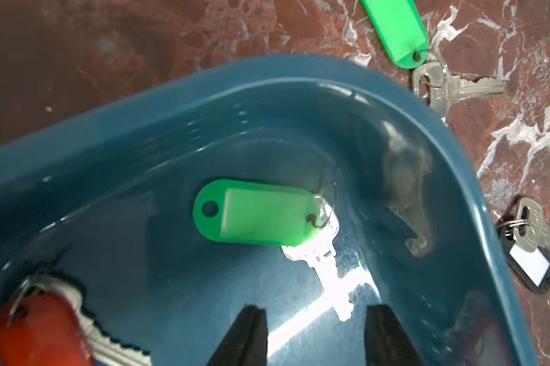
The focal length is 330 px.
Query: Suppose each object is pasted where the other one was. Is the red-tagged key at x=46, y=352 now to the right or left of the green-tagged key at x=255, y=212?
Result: right
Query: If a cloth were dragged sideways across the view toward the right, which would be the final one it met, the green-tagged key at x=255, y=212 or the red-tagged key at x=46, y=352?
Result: the green-tagged key
